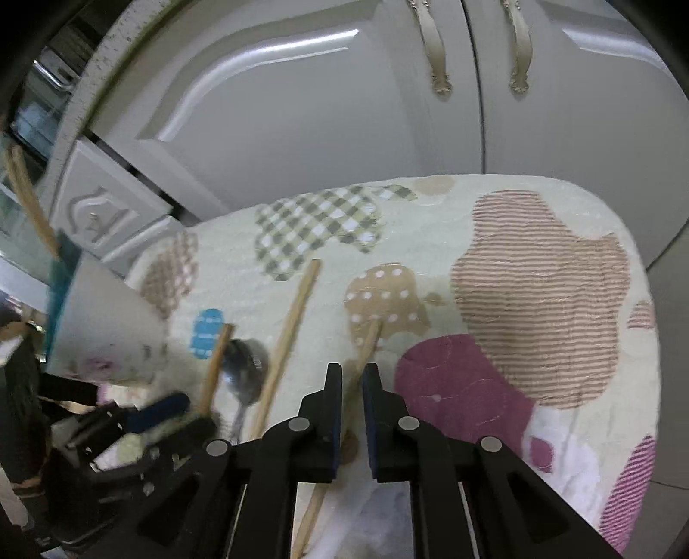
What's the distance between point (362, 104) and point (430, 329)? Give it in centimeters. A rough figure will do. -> 21
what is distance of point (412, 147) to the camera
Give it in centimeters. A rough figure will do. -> 24
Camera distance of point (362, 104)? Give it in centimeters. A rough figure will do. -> 19
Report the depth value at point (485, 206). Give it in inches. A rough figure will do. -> 6
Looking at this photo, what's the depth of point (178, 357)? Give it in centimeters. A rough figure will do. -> 19
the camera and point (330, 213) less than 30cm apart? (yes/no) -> yes
